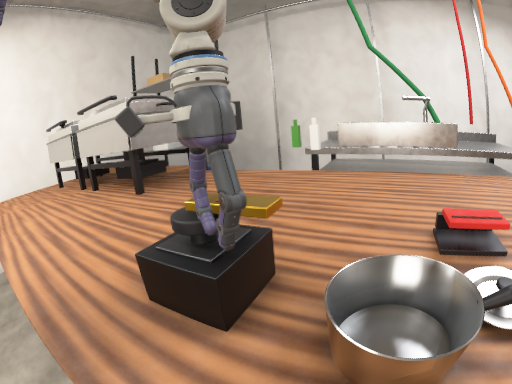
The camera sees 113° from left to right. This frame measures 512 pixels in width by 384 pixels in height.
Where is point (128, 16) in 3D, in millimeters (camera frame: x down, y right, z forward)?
(-2726, -1980, 3066)

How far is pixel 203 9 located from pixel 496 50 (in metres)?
4.52

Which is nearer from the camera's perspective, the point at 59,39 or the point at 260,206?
the point at 260,206

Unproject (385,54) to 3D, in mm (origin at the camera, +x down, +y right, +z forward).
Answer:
(-2015, 1898, 3125)

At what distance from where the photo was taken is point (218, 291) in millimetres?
294

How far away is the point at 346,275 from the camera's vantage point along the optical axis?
0.980ft

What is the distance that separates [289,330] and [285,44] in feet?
14.28

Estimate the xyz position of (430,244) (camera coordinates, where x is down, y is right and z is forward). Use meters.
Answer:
(0.110, 0.367, 0.456)

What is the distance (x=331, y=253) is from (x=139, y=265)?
0.35 metres

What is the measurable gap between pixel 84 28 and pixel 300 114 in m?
3.53

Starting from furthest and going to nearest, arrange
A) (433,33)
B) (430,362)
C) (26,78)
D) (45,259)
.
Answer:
(433,33), (26,78), (45,259), (430,362)

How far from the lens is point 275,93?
3.84 meters

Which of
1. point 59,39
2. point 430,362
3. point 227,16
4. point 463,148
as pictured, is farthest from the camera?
point 227,16

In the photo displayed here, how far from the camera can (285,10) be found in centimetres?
358.3

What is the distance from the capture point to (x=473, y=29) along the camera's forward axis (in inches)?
91.16

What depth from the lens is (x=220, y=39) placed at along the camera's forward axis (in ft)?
13.99

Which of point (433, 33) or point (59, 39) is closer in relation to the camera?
point (59, 39)

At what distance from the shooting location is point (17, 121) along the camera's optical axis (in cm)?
197.4

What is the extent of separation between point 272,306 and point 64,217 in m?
1.01

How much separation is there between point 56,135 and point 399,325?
2186 millimetres

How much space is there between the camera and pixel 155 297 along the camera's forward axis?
372mm

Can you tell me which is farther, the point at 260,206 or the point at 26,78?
the point at 26,78

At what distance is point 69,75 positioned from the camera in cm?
248.6
